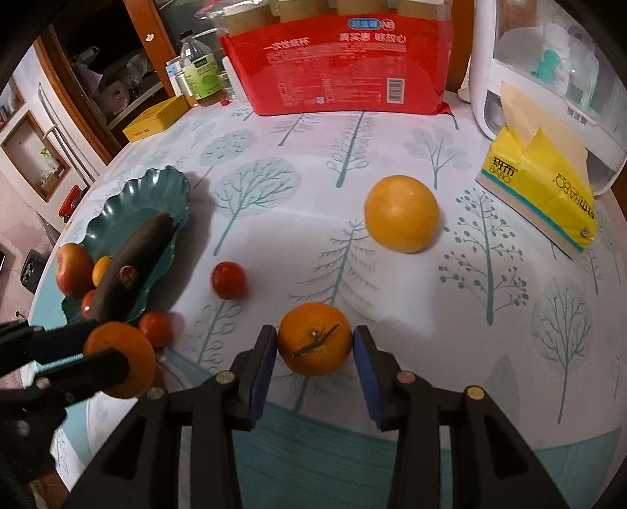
Operator: What is the distance between point (x=516, y=284) and point (x=296, y=256), measured point to point? (in cm) Roughly is fine. Return JSON.
Robot: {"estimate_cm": 18}
Operator: farther from camera: point (x=412, y=226) or point (x=132, y=261)? Return JSON.
Robot: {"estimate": "point (x=132, y=261)"}
Operator: Camera distance of point (x=296, y=256)? (in cm) Roughly is fine. Return JSON.
Robot: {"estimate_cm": 18}
Operator: Figure out the depth difference between point (x=516, y=284) and the closer point (x=321, y=315)
(in cm) Roughly is fine. Return JSON.
Robot: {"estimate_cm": 2}
Operator: When you look at this picture and think about how far things are from the camera, which would you say is nearer, point (x=370, y=147) or point (x=319, y=367)? Return JSON.
Robot: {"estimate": "point (x=319, y=367)"}
